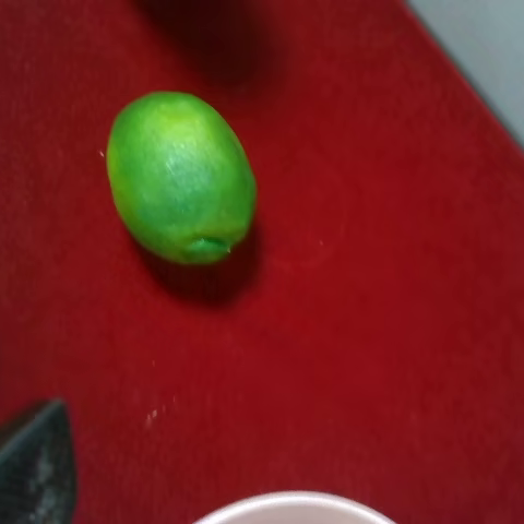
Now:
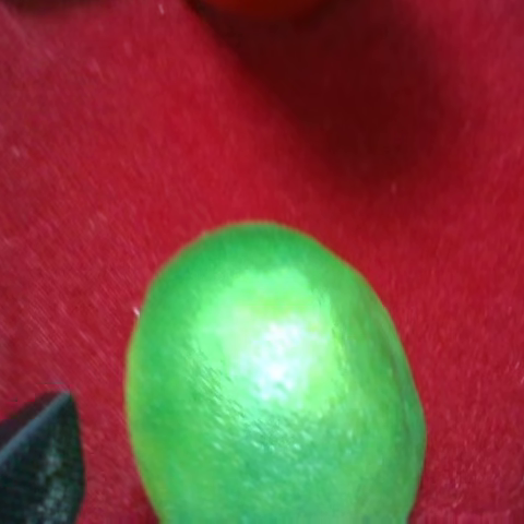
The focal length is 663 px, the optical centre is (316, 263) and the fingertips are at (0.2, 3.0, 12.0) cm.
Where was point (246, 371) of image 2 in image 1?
[167, 141]
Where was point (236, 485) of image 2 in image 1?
[166, 189]
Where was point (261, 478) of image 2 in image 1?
[177, 185]
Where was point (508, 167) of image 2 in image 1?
[304, 79]
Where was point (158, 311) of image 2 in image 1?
[122, 124]
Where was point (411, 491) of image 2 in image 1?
[248, 205]
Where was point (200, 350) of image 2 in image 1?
[145, 135]
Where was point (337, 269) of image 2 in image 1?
[207, 106]
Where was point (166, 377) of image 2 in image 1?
[130, 148]
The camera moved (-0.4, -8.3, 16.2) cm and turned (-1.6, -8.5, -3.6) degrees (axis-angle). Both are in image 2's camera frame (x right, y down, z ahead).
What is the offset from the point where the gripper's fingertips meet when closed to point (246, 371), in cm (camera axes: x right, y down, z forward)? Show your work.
In image 1: (167, 141)
Lens distortion: small
Corrected for the turn = (167, 141) rotated by (1.6, 8.5, 3.6) degrees = (275, 119)
Parallax in y = 119 − 371 = -252 px
Pixels from centre = 119 − 263 = -144 px
Depth = (focal length × move down − pixels from centre × move ahead) ÷ parallax = (663 × (-8.3) − (-144) × 16.2) ÷ (-252) = (-5502.9 − (-2332.8)) ÷ (-252) = -3170.1 ÷ (-252) = 12.6 cm
Right of the camera = (x − centre x) × depth ÷ focal length = (246 − 316) × 12.6 ÷ 663 = -1.3 cm
Down from the camera = (y − centre y) × depth ÷ focal length = (371 − 263) × 12.6 ÷ 663 = 2.1 cm
From the fingertips = (right, down, depth) − fingertips = (-1.3, 2.1, 12.6) − (0.2, 3.0, 12.0) = (-1.5, -0.9, 0.6) cm
Between the fingers? maybe
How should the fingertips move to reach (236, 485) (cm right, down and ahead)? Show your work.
In image 1: (166, 189)
Lens distortion: small
Corrected for the turn = (166, 189) rotated by (1.6, 8.5, 3.6) degrees = (272, 166)
Parallax in y = 166 − 485 = -319 px
Pixels from centre = 166 − 263 = -97 px
Depth = (focal length × move down − pixels from centre × move ahead) ÷ parallax = (663 × (-8.3) − (-97) × 16.2) ÷ (-319) = (-5502.9 − (-1571.4)) ÷ (-319) = -3931.5 ÷ (-319) = 12.3 cm
Right of the camera = (x − centre x) × depth ÷ focal length = (236 − 316) × 12.3 ÷ 663 = -1.5 cm
Down from the camera = (y − centre y) × depth ÷ focal length = (485 − 263) × 12.3 ÷ 663 = 4.1 cm
From the fingertips = (right, down, depth) − fingertips = (-1.5, 4.1, 12.3) − (0.2, 3.0, 12.0) = (-1.7, 1.1, 0.3) cm
Between the fingers? maybe
